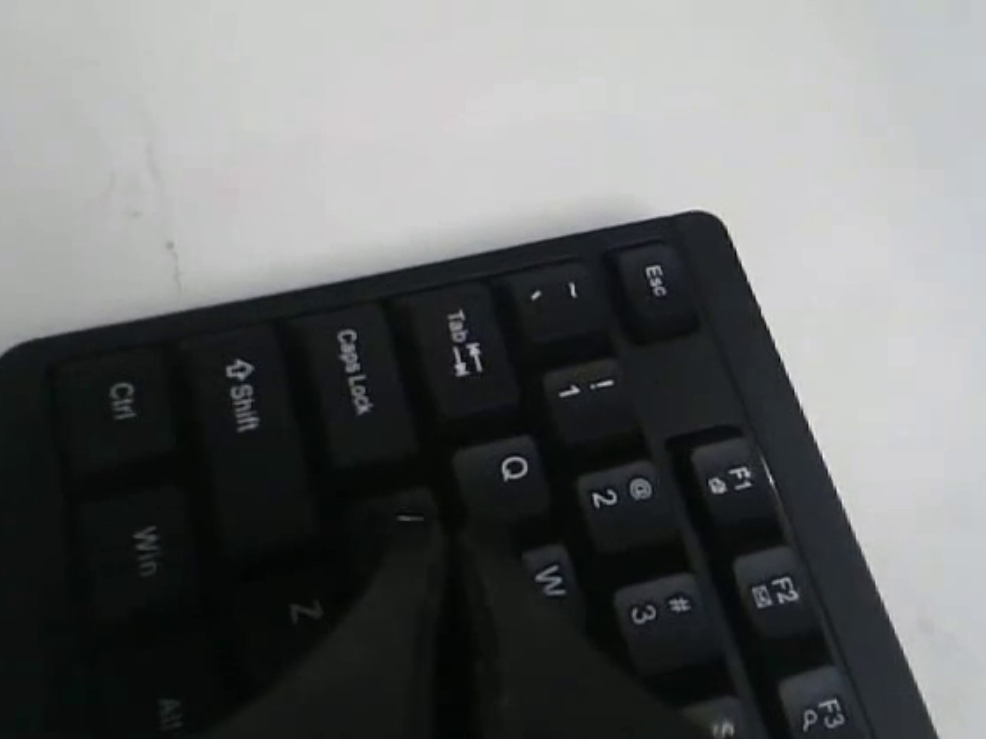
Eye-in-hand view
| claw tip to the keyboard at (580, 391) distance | 4.8 centimetres |
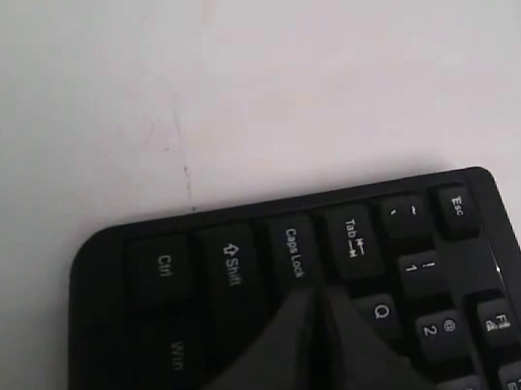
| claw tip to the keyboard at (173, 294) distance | 4.3 centimetres |
